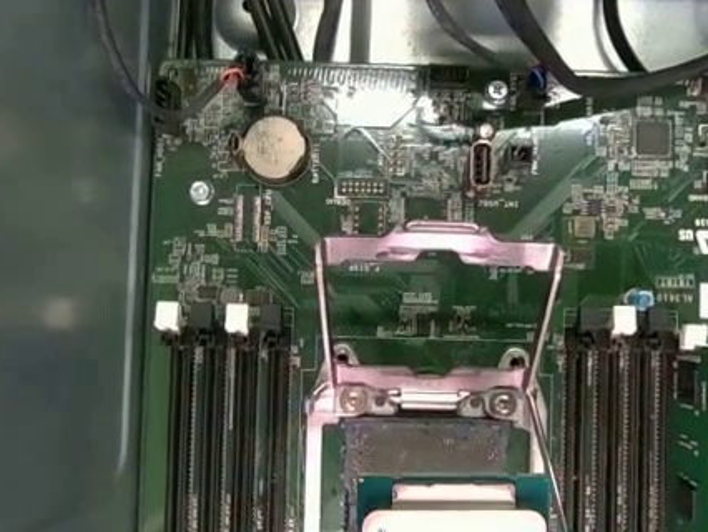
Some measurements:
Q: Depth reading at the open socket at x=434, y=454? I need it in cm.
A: 20.3
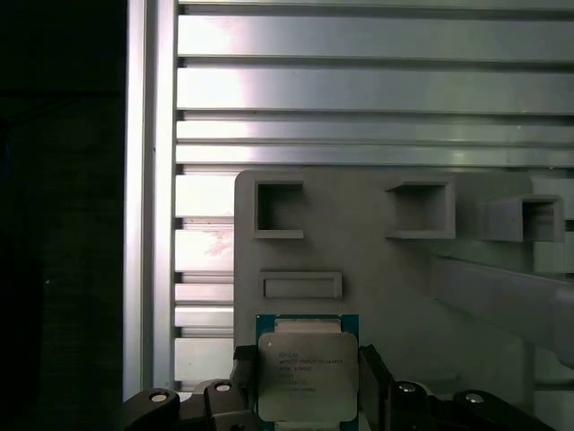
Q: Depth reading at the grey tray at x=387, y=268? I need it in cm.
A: 25.6
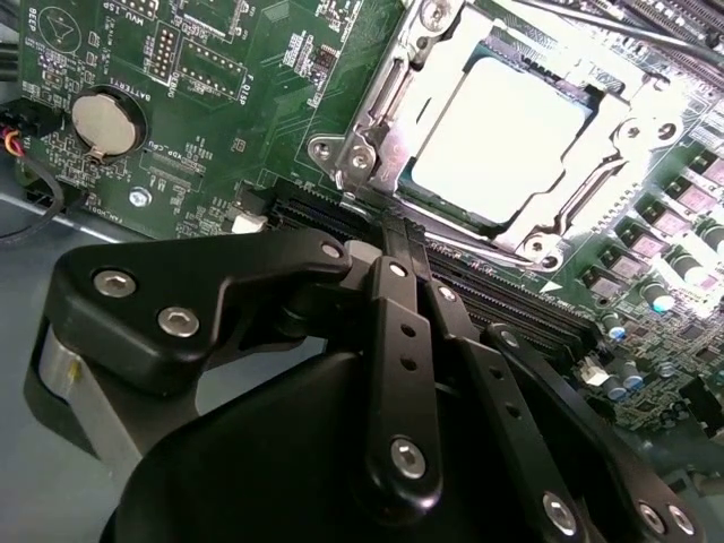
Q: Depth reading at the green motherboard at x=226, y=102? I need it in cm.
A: 14.2
